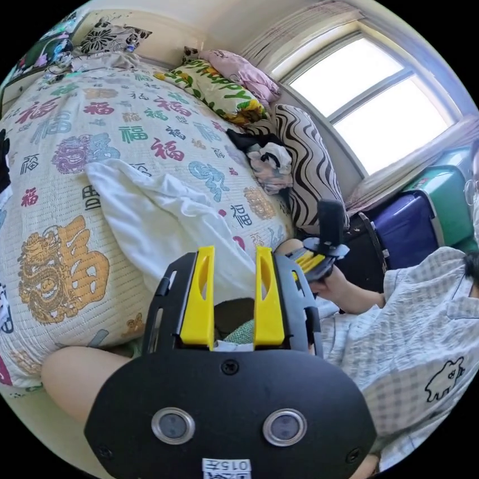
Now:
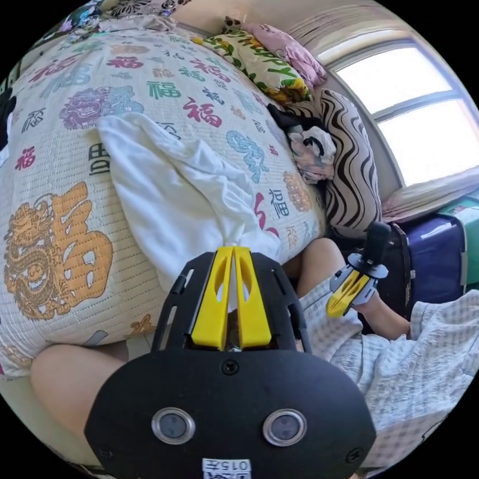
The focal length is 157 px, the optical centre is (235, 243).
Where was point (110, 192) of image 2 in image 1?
[102, 222]
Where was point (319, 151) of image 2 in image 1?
[276, 164]
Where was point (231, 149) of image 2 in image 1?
[194, 178]
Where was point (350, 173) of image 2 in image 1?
[307, 177]
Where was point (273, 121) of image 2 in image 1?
[232, 145]
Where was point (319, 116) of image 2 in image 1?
[275, 131]
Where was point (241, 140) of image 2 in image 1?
[202, 168]
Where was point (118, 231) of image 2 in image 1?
[112, 250]
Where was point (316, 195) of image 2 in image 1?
[281, 202]
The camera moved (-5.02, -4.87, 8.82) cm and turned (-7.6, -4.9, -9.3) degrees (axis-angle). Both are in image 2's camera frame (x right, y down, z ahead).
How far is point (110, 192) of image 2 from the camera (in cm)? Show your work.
Same point in image 1: (102, 222)
Lens distortion: too large to triangulate
Depth by eye ≈ 22.3 cm
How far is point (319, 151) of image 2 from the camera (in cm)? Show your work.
Same point in image 1: (276, 164)
Lens distortion: too large to triangulate
Depth by eye ≈ 70.4 cm
